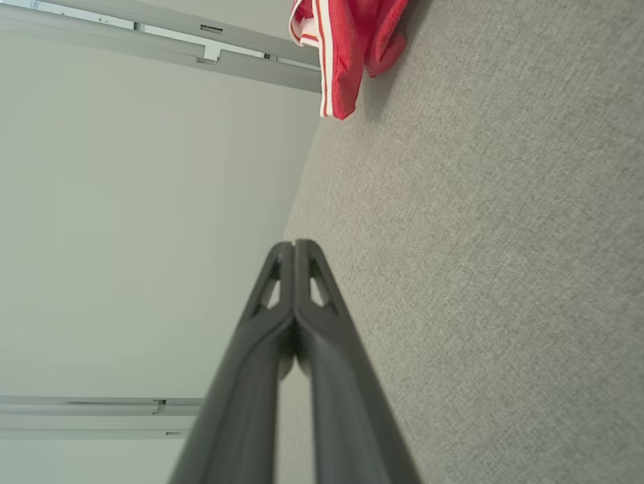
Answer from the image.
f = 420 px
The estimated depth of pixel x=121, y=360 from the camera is 105.7 centimetres.
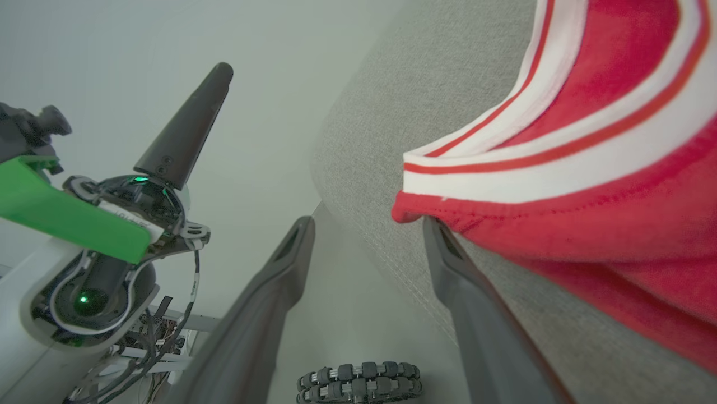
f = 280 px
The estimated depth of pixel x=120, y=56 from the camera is 49.9 centimetres.
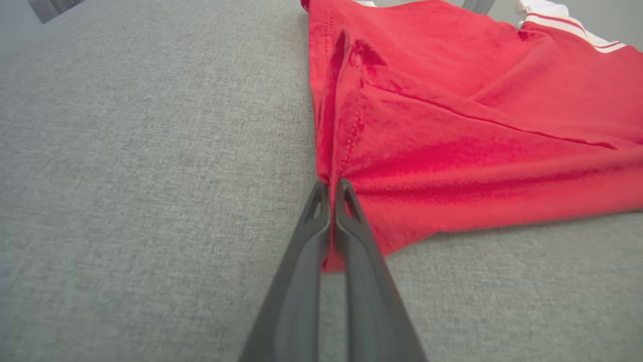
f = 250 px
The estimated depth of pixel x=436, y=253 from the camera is 11.2 centimetres.
